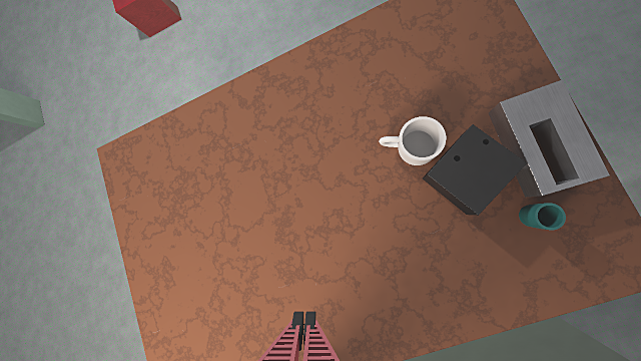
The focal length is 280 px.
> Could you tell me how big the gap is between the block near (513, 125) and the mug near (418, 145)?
98 mm
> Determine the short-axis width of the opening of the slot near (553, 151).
32 mm
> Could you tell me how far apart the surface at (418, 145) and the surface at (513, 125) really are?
146 mm
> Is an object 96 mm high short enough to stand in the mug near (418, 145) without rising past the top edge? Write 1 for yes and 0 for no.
0
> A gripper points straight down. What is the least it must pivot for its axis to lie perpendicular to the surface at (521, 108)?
0 degrees
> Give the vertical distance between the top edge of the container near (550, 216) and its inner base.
53 mm
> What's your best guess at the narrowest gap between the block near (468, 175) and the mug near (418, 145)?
8 mm
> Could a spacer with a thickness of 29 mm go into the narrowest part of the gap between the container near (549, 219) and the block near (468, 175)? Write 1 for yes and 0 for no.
1
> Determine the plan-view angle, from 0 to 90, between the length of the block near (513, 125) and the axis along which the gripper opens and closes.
73 degrees
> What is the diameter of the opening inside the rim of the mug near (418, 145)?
63 mm
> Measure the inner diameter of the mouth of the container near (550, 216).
33 mm
